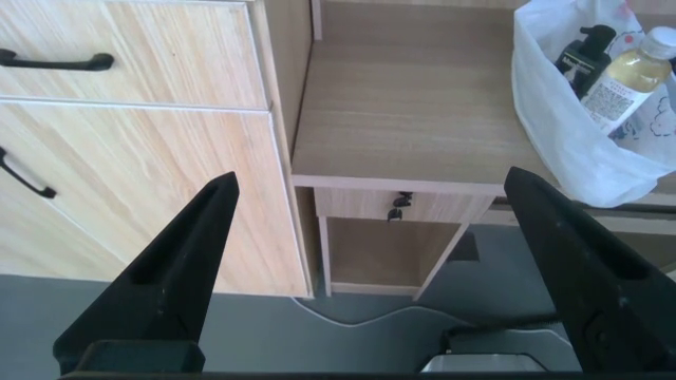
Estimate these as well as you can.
> Quick one: depth of the bag @ 576,116 in inches? Leave out the unit.
17.2
> Identify whichever of the spot at 400,303 and the spot at 652,171 lies farther from the camera.
spot at 400,303
> Tell me the distance from the viewpoint to the spot at 408,305. Measure in inches. Leave out the unit.
43.4
> Estimate the real-world distance between the spot at 400,303 and the bag @ 576,116. Measure in inches. Leave out the unit.
31.6
